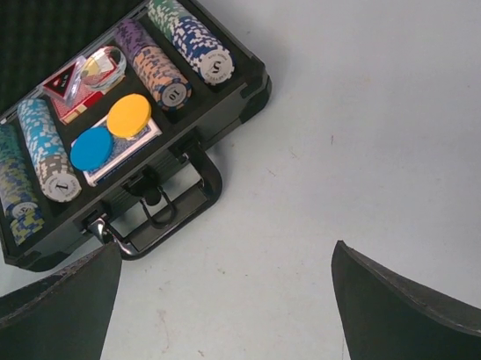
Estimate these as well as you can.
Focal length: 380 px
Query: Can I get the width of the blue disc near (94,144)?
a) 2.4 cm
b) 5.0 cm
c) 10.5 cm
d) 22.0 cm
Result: b
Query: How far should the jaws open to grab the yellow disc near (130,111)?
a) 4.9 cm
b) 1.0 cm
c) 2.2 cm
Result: a
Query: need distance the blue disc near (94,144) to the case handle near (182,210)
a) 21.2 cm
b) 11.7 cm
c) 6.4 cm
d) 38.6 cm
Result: b
